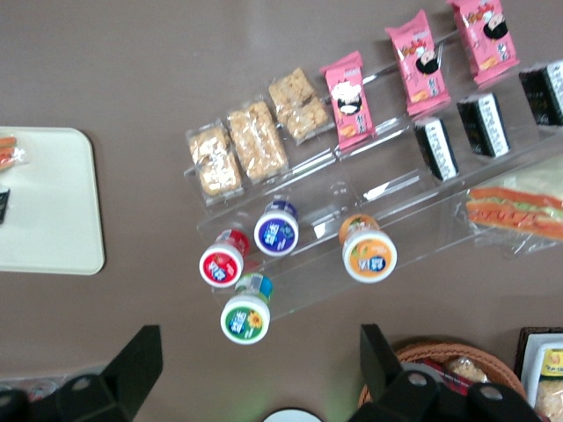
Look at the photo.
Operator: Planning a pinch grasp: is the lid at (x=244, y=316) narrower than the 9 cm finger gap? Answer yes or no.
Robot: Yes
